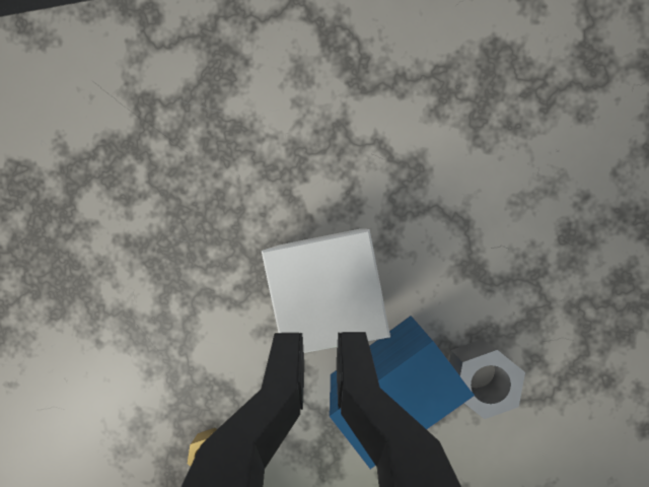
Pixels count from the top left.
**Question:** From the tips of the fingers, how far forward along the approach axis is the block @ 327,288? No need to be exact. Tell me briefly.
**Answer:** Something like 31 mm.

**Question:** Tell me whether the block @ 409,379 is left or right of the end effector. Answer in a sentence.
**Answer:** For the block @ 409,379, it's right.

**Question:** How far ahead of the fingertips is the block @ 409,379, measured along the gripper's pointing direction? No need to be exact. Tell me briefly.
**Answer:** 8 mm or so.

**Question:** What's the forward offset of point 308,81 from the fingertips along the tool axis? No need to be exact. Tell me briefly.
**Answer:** Estimated 134 mm.

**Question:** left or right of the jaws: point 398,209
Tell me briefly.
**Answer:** Right!

